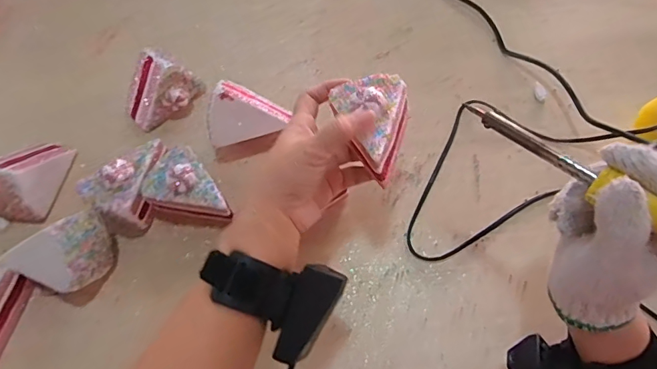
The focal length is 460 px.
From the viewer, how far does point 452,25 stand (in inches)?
22.60

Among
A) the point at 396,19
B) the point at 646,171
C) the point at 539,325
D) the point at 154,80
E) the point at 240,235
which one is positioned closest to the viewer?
the point at 646,171

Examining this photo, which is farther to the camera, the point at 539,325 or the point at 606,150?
the point at 539,325

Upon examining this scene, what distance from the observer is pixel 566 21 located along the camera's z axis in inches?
22.27

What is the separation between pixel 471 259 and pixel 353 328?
135mm

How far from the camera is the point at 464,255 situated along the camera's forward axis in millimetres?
455

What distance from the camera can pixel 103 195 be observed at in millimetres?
469

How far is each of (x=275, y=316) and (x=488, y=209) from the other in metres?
0.258

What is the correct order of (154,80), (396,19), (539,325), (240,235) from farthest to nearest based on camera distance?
(396,19)
(154,80)
(539,325)
(240,235)

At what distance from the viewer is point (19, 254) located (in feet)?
1.485

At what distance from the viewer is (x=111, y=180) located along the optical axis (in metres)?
0.472

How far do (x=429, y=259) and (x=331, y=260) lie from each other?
0.325 feet

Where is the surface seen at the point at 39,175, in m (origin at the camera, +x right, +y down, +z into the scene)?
(-0.290, -0.011, 0.501)

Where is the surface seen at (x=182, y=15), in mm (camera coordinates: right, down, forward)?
(-197, -235, 642)

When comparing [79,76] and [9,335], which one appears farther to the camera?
[79,76]

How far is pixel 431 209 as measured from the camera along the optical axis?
0.482 m

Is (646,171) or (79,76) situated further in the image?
(79,76)

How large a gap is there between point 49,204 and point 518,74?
0.552 metres

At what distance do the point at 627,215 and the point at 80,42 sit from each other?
26.41 inches

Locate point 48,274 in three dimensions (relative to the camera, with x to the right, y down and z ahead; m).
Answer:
(-0.252, 0.081, 0.454)

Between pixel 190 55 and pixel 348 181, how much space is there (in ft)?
1.046

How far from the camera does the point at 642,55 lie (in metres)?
0.539

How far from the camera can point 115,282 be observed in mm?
488
